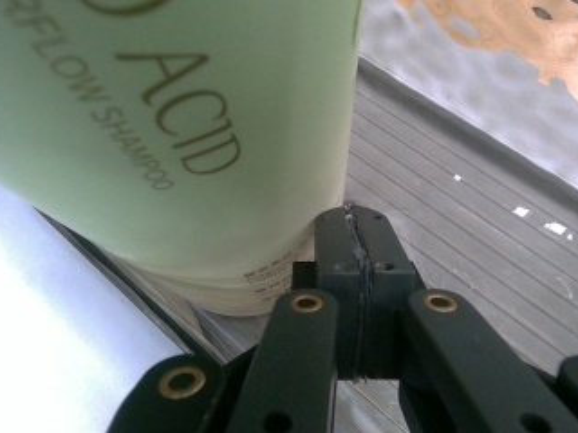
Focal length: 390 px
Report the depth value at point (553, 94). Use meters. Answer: 0.15 m
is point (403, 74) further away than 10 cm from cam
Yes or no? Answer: yes
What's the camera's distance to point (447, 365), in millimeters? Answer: 55 mm
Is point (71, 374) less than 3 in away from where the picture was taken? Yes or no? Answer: no
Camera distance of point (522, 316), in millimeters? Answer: 152 mm
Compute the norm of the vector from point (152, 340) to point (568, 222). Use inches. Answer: 7 in
